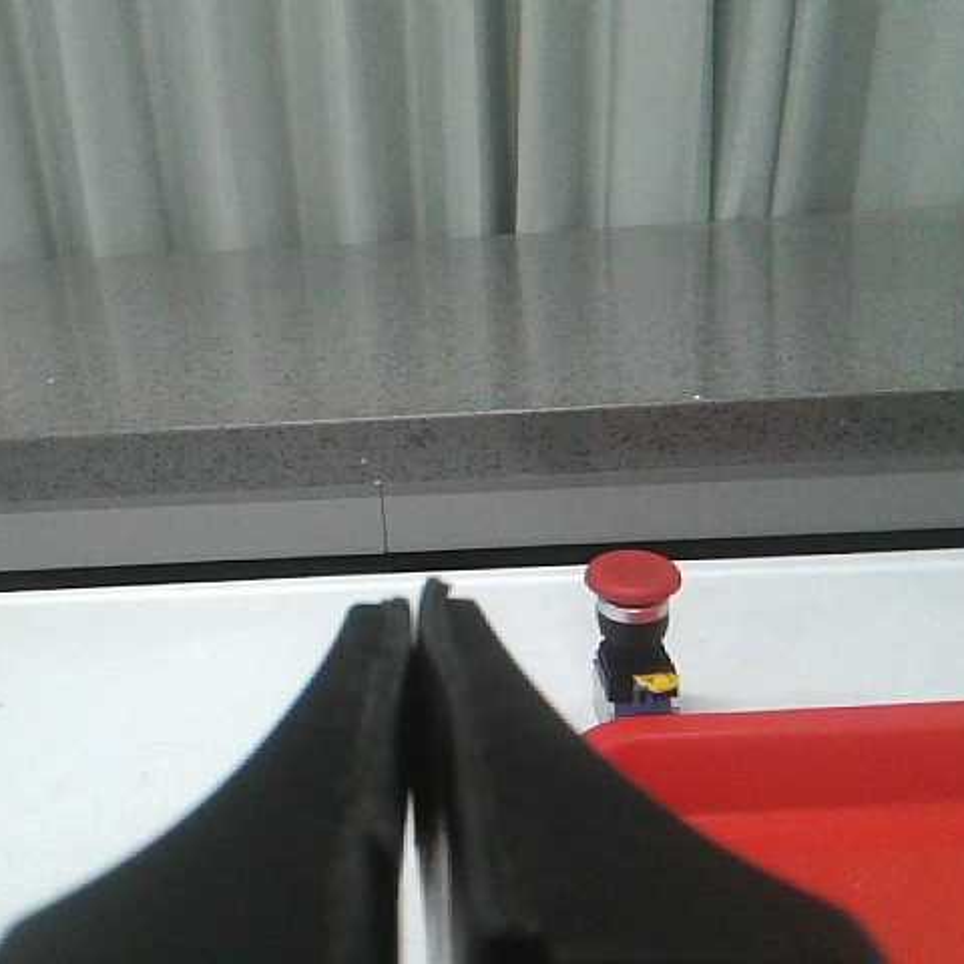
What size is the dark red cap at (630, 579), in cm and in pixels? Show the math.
True span: about 3.7 cm
Endpoints: (585, 579), (679, 579)
Span in pixels = 679 - 585 = 94 px
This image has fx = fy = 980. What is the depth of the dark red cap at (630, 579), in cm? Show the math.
Distance from the camera = focal length * true span / span in pixels = 980 * 3.7 / 94 = 38.6 cm
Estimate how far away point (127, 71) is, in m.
1.064
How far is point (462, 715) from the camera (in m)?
0.090
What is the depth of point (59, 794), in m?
0.410
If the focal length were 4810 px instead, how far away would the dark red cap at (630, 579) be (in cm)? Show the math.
Distance from the camera = focal length * true span / span in pixels = 4810 * 3.7 / 94 = 189.3 cm
